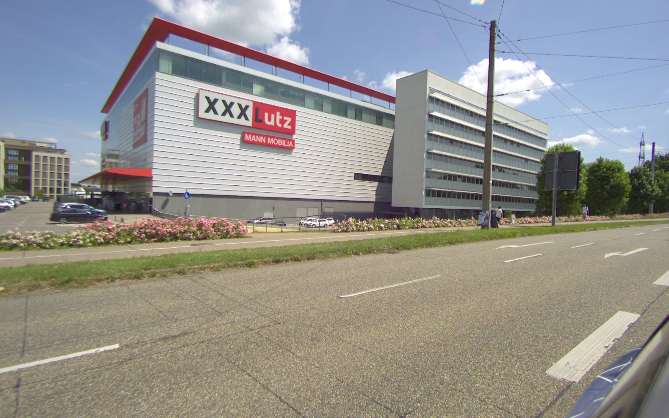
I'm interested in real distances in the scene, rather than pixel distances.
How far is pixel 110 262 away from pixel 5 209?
226 ft

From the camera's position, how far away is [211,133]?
55.9 meters

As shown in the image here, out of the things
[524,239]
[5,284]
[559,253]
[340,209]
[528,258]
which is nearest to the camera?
[5,284]

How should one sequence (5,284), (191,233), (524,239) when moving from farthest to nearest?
(524,239) > (191,233) > (5,284)

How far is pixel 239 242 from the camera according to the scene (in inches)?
473

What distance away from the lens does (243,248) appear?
392 inches

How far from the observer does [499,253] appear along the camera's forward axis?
11.1 meters

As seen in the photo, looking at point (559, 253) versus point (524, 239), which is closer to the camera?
point (559, 253)

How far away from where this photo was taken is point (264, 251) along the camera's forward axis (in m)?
9.50

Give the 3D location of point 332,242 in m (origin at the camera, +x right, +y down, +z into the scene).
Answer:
(0.08, 1.21, 11.75)

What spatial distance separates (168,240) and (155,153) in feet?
146

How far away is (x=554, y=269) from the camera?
833 cm

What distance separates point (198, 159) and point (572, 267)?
177 feet

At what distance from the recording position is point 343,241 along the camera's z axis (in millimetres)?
12125

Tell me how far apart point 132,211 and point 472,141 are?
218 feet

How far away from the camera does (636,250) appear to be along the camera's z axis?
1193 cm

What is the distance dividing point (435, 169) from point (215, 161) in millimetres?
39375

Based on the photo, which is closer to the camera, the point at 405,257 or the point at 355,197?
the point at 405,257

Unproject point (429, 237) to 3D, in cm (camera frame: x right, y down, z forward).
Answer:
(403, 127, 1407)

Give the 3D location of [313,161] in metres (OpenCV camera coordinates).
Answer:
(-3.23, -8.28, 68.67)

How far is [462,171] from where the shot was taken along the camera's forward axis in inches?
2825

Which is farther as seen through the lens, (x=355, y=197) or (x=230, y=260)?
(x=355, y=197)

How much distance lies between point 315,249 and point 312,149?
195 feet
